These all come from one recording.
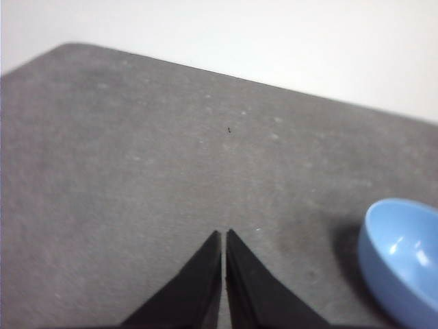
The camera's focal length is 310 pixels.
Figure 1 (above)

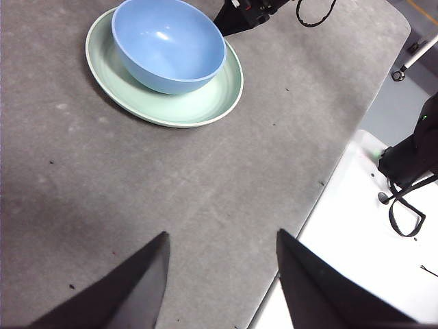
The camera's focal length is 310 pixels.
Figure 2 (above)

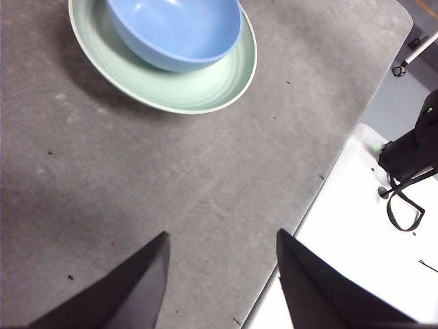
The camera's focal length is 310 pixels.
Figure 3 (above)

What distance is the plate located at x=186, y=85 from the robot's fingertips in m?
0.314

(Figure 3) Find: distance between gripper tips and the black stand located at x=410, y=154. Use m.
0.408

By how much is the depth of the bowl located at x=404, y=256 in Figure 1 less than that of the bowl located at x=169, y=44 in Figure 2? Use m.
0.125

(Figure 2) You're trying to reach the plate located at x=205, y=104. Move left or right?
left

